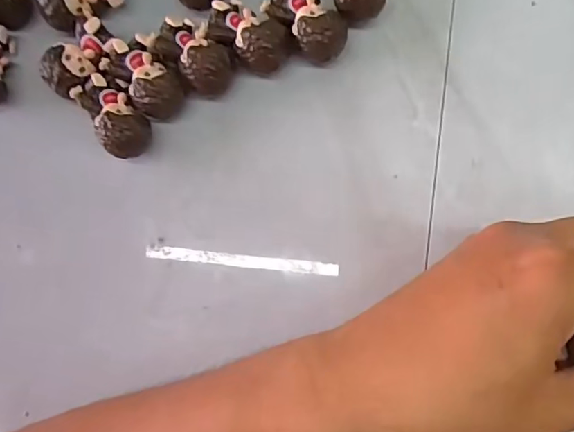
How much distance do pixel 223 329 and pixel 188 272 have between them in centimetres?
3.4

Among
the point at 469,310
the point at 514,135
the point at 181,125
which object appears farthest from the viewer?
the point at 181,125

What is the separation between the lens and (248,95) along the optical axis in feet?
0.925

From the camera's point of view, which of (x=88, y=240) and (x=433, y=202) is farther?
(x=88, y=240)

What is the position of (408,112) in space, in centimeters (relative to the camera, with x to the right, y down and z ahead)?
(5.9, -5.0, 26.7)

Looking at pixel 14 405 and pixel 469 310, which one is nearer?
pixel 469 310

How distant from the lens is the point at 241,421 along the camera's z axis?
0.609 feet

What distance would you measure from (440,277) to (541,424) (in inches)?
2.49

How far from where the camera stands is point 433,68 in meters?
0.269

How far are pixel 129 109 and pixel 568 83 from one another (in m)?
0.208

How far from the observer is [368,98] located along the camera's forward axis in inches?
10.70

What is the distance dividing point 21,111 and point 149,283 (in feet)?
0.371

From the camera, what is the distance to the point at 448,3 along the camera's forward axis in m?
0.272

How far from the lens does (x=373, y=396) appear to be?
178mm

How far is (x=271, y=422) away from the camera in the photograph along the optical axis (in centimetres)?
18.3

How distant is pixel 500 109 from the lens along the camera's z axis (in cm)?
26.1

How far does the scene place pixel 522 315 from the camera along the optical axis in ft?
0.570

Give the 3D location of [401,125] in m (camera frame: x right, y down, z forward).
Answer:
(0.056, -0.043, 0.267)

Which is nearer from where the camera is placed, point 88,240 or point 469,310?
point 469,310

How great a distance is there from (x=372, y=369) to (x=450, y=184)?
115mm

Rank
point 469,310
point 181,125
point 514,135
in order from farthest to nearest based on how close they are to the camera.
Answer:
point 181,125, point 514,135, point 469,310

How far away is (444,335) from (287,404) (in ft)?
0.191

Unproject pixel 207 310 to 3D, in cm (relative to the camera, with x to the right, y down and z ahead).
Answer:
(-3.9, 4.7, 27.2)
